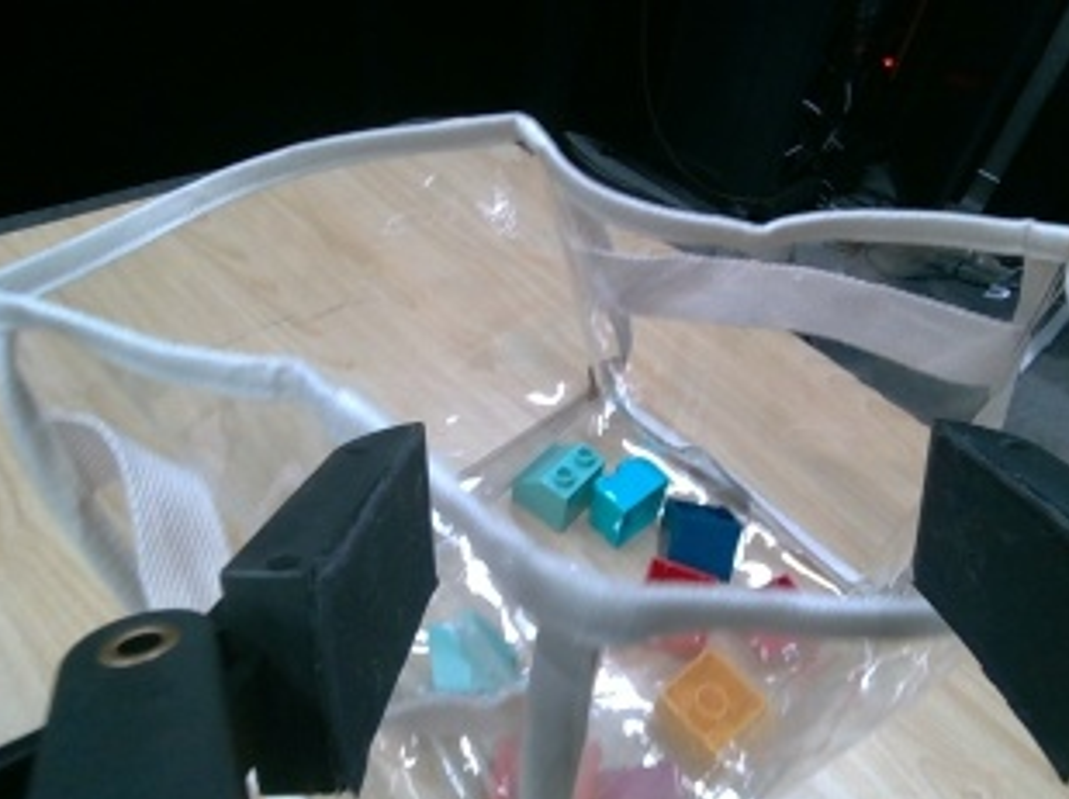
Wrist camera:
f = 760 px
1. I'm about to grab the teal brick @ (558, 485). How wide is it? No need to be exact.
0.03 m
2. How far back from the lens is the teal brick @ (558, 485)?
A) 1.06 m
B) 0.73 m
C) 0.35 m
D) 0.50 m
C) 0.35 m
